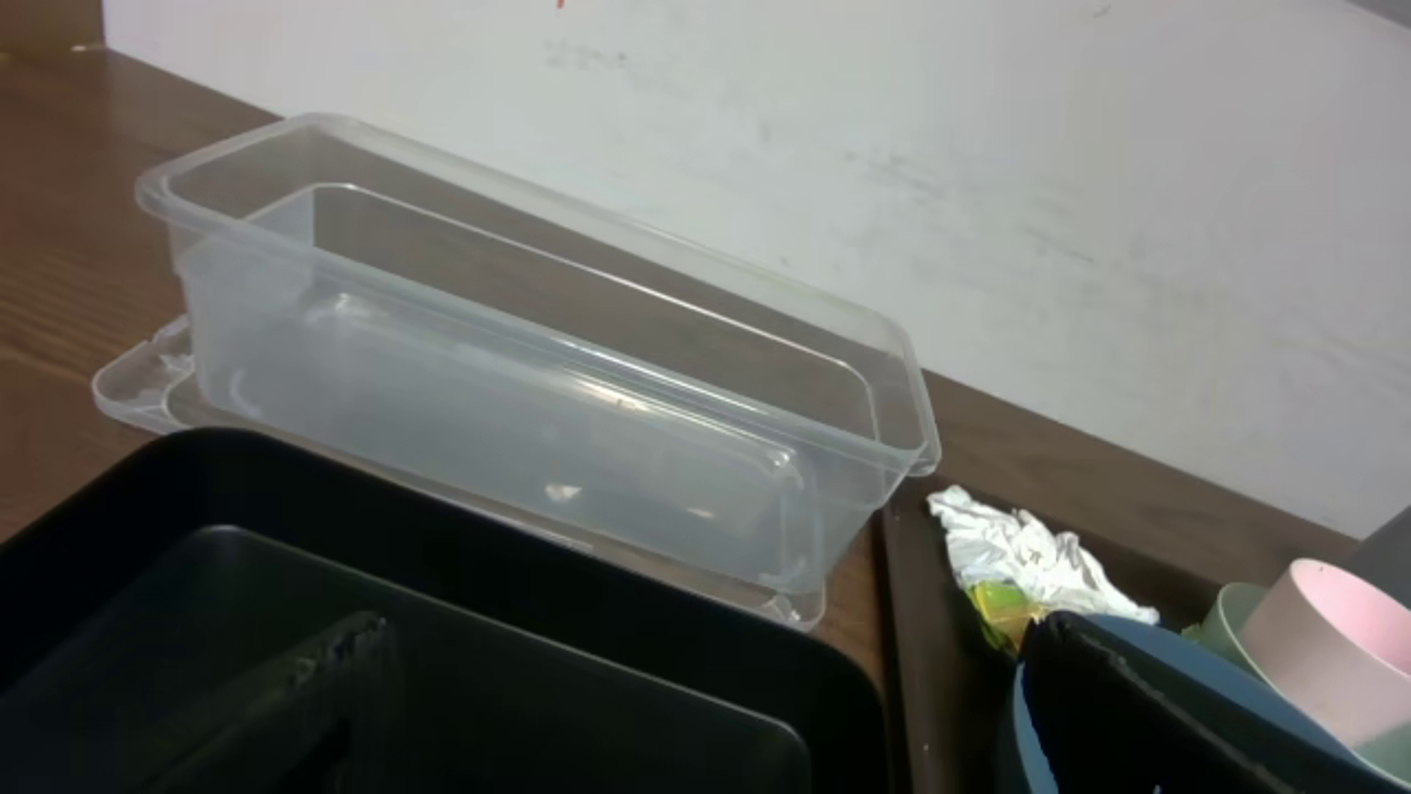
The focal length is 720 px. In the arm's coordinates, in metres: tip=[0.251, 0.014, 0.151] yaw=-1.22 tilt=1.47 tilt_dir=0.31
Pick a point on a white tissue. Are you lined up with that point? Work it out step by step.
White tissue: at (1006, 550)
Going straight down, the gripper lands: below the image
Error right in the image ≈ 0.228 m
Error up in the image ≈ 0.230 m
Image right, in the arm's axes = (cos(yaw), sin(yaw)) = (cos(-1.22), sin(-1.22)) = (0.344, -0.939)
Image up, in the arm's axes = (-sin(yaw), cos(yaw)) = (0.939, 0.344)
Move = error right × image right + error up × image up = 0.228 × (0.344, -0.939) + 0.230 × (0.939, 0.344) = (0.294, -0.135) m
New position = tip + move = (0.251, 0.014) + (0.294, -0.135) = (0.545, -0.121) m
Distance to move = √(0.294² + (-0.135)²) = 0.324 m
Lined up (within 0.02 m)? 0.324 ≥ 0.02, so no
